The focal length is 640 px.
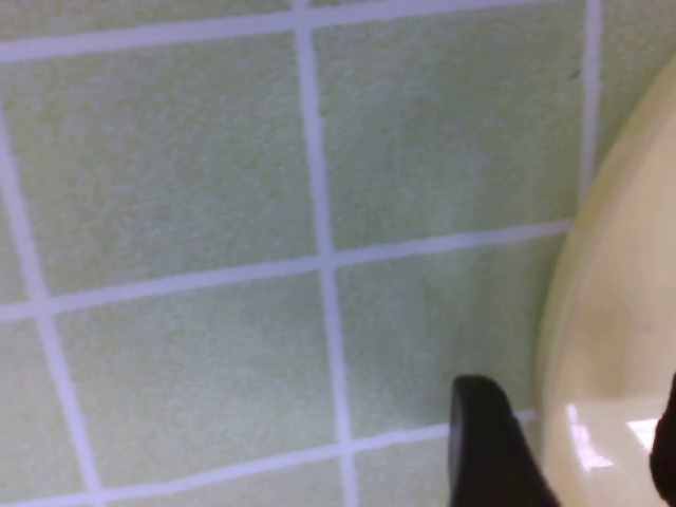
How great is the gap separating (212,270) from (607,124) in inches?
3.12

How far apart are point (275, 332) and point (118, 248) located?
0.033 m

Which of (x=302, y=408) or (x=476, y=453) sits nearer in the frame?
(x=476, y=453)

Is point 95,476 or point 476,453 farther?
point 95,476

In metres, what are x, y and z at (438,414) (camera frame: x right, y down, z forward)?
(0.022, 0.033, 0.137)

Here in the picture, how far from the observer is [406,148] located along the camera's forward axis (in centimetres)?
11.6

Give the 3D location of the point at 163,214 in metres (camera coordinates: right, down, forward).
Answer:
(-0.030, -0.008, 0.113)

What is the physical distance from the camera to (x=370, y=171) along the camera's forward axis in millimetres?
117

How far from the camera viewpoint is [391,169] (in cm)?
11.7

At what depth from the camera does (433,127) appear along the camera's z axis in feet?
0.380

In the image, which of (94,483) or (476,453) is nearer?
(476,453)

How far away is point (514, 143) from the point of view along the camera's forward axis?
0.392 feet

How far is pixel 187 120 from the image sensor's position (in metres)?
0.108

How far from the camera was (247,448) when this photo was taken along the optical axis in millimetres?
132

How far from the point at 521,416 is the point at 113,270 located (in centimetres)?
9.1

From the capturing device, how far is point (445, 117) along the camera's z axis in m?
0.116

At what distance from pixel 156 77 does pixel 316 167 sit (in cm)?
3.1

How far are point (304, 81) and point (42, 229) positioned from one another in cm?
5.1

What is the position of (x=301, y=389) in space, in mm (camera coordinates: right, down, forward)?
(-7, 26, 130)

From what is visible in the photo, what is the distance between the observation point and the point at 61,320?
0.381ft
